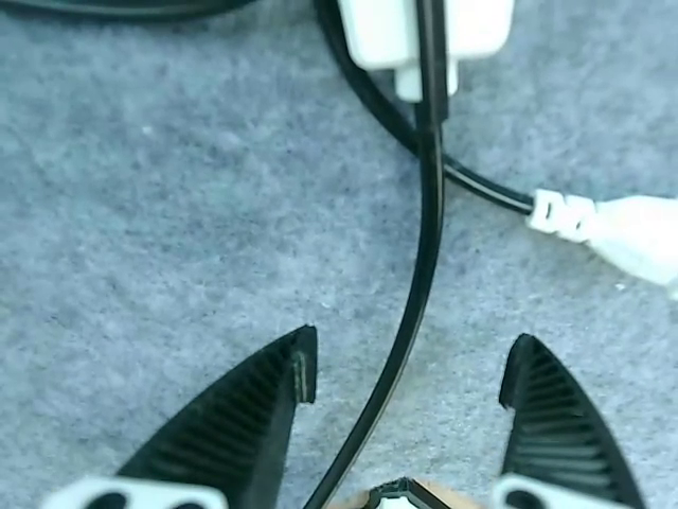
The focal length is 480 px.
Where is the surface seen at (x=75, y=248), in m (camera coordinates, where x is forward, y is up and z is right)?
(0.134, 0.002, -0.076)

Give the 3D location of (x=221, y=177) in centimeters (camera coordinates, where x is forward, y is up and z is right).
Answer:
(12.2, 2.0, -3.2)

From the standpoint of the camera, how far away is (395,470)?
7.29 inches

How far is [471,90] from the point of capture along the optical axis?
109 millimetres

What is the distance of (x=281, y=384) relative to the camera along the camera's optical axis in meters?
0.10

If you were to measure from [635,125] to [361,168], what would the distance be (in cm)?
6.5

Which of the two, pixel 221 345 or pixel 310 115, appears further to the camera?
pixel 221 345

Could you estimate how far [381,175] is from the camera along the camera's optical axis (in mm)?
121

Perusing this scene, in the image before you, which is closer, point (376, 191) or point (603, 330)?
point (376, 191)

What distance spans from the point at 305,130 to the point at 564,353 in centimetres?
10.7

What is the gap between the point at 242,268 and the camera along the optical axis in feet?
0.45

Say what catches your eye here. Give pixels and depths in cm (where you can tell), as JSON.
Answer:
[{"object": "black cable", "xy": [423, 245]}, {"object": "white plug", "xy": [625, 227], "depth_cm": 11.0}]

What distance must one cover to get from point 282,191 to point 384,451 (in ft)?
0.36

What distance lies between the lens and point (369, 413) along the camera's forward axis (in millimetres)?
160

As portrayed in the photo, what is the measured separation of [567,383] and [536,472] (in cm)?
2.8

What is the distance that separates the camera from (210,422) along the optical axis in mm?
91

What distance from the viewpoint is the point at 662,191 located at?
0.395ft

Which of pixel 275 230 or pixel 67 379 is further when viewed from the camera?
pixel 67 379
